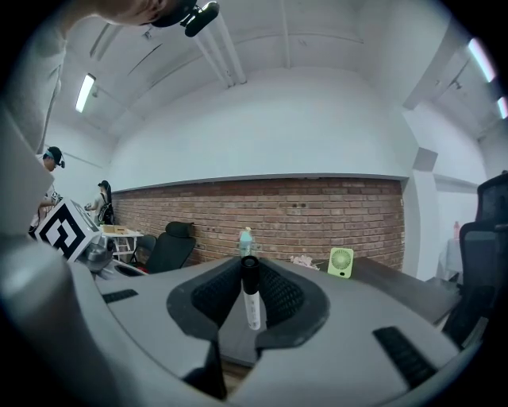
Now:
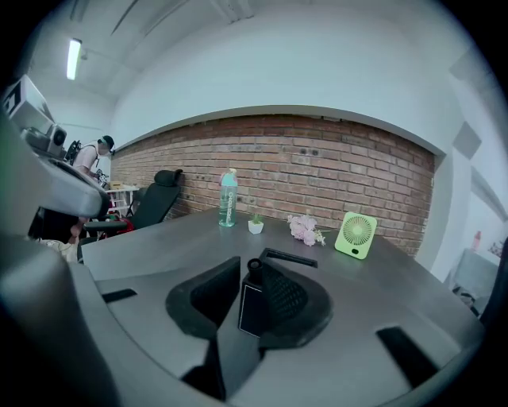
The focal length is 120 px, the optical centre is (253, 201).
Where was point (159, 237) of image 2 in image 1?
hidden
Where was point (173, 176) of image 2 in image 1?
[187, 229]
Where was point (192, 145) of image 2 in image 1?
[201, 200]
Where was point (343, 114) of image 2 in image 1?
[320, 175]
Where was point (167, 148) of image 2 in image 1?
[175, 200]
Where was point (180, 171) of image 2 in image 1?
[192, 223]
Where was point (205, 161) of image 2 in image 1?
[215, 215]
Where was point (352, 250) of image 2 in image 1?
[340, 273]
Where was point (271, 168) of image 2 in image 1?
[272, 220]
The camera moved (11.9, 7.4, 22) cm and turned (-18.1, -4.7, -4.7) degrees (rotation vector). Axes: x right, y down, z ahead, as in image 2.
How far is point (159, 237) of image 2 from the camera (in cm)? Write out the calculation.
Match in image 1: hidden, so can't triangulate
Estimated depth ≈ 37.4 cm
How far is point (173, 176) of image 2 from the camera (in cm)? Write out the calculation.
Match in image 1: (187, 229)
Lens distortion: too large to triangulate
Estimated depth ≈ 83.5 cm
